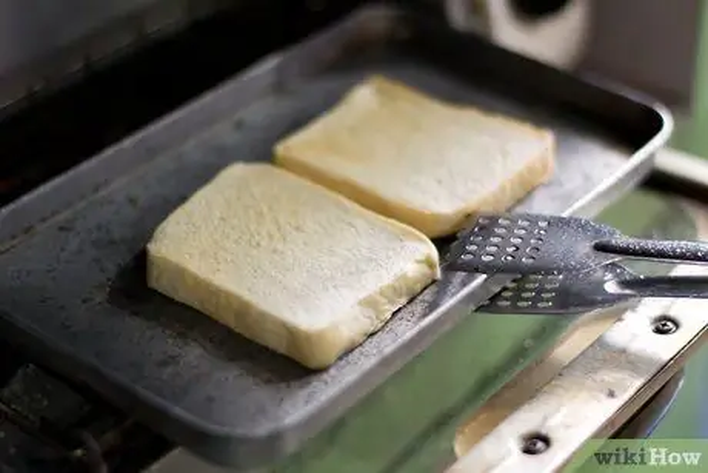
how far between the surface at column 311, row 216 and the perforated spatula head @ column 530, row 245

~11.3 cm

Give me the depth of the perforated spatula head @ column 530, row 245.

~96.1 cm

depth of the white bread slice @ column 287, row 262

~96.6 cm

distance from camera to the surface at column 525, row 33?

~117.9 cm

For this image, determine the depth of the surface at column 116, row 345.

~92.8 cm

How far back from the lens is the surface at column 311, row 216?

~99.8 cm

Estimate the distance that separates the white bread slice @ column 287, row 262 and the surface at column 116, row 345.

~9.5 cm

